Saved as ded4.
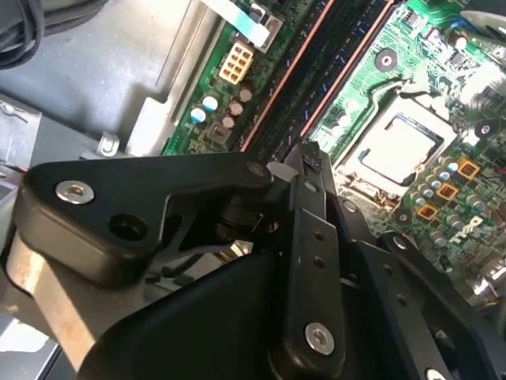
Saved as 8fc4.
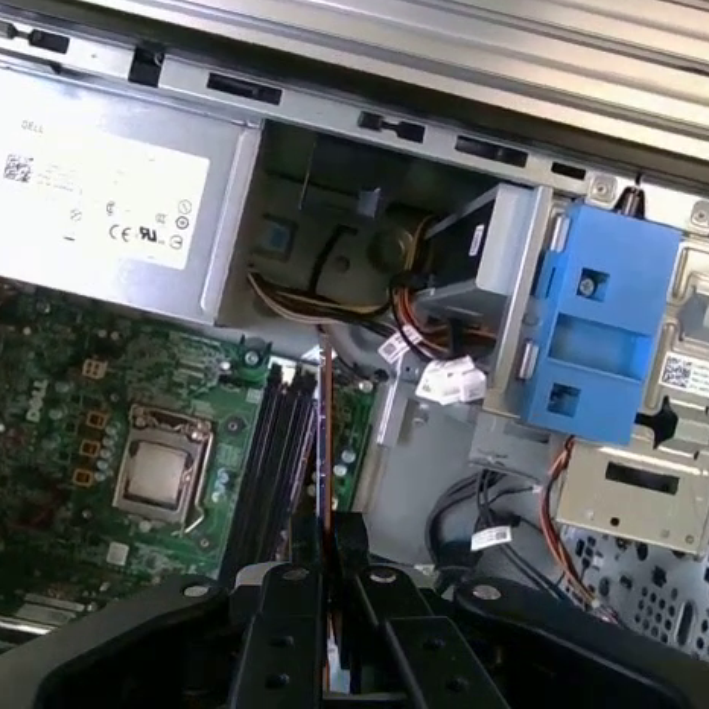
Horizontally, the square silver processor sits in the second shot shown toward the left.
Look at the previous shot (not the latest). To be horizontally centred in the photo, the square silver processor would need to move left.
